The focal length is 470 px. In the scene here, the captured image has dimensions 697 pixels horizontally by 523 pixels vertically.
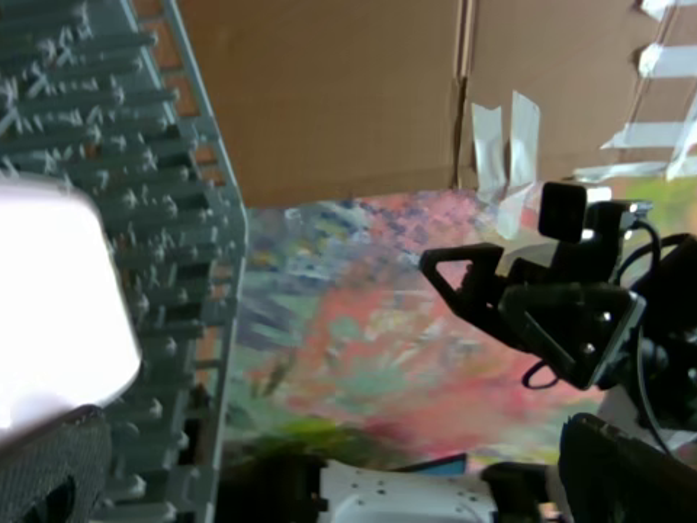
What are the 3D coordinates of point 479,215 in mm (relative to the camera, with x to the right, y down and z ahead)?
(277, -97, 1006)

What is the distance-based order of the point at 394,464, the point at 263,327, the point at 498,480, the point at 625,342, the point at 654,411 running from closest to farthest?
the point at 625,342
the point at 654,411
the point at 498,480
the point at 263,327
the point at 394,464

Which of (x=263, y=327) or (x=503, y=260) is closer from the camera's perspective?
(x=503, y=260)

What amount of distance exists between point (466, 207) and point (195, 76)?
654 millimetres

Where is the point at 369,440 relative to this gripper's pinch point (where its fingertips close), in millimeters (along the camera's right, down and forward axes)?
(78, 606, 1587)

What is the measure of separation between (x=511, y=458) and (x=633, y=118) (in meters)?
1.461

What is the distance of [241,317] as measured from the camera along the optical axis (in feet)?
3.932

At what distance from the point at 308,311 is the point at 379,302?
18.1 cm

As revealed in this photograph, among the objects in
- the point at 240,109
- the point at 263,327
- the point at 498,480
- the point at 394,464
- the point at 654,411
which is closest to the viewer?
the point at 654,411

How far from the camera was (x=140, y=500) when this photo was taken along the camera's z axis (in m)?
0.385

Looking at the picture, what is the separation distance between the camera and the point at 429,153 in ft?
2.856

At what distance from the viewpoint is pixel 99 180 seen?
1.303 feet

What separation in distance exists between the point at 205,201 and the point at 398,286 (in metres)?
0.656

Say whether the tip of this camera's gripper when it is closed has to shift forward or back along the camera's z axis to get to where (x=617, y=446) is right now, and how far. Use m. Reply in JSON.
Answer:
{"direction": "back", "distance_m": 0.017}

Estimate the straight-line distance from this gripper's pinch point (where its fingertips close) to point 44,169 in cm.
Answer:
33.5

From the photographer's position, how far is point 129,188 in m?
0.441

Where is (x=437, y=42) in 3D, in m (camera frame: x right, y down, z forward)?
(0.138, -0.340, 0.734)

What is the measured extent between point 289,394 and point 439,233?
73.5 cm

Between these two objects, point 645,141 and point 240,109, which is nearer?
point 240,109

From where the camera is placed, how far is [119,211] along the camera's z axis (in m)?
0.421

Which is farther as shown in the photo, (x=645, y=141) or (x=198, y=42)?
(x=645, y=141)

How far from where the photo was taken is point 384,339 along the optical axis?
4.249 ft

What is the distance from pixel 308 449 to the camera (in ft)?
5.566

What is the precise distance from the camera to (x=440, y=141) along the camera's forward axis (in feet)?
2.806

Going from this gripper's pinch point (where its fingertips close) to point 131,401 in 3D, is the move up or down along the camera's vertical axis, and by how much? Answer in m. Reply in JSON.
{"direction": "down", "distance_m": 0.092}

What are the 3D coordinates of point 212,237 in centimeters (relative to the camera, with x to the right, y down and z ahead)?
(-17.3, -3.1, 59.7)

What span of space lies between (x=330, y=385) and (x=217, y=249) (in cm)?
93.3
